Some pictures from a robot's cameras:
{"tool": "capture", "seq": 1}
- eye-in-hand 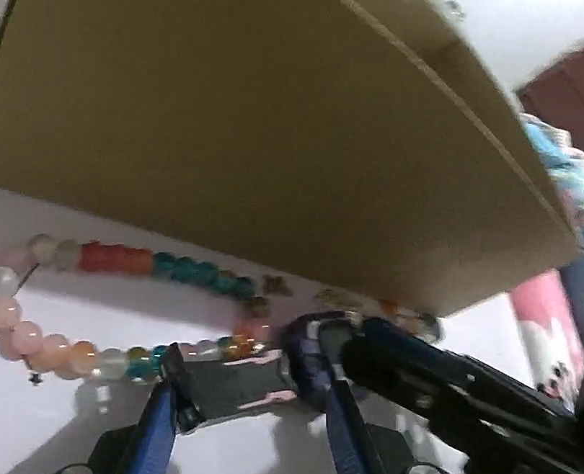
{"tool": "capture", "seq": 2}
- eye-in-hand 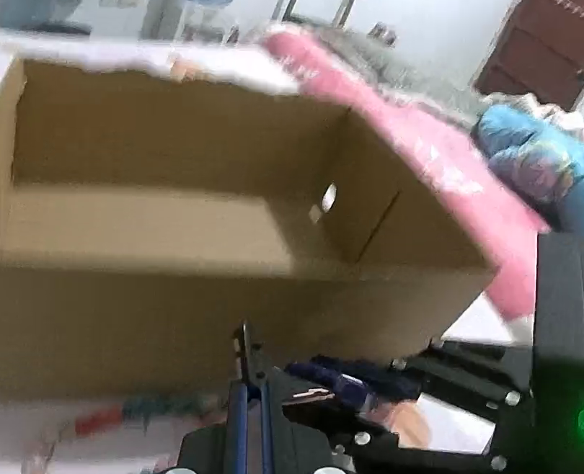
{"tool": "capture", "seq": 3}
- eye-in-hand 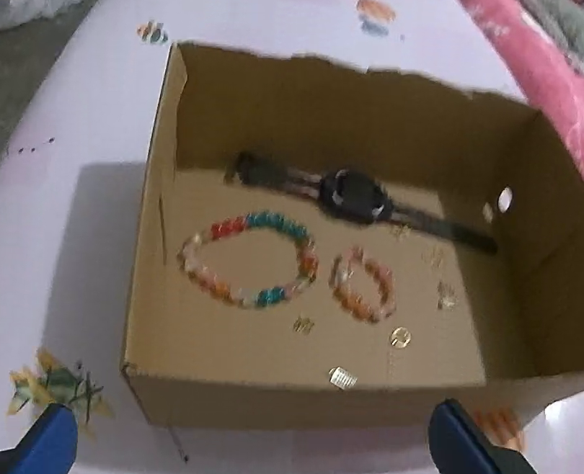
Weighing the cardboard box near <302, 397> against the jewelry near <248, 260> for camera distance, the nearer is the cardboard box.
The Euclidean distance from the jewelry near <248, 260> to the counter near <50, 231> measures 14.9 cm.
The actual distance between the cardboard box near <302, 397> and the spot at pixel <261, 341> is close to 10.7 cm.
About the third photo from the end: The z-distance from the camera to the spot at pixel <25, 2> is 7.6 cm.
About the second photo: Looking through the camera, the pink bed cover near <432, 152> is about 65.0 cm away.
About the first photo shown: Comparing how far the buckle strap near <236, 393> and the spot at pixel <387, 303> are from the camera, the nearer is the buckle strap near <236, 393>.
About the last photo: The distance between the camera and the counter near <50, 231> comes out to 28.9 cm.
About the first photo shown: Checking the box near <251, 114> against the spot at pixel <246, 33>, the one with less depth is the spot at pixel <246, 33>.
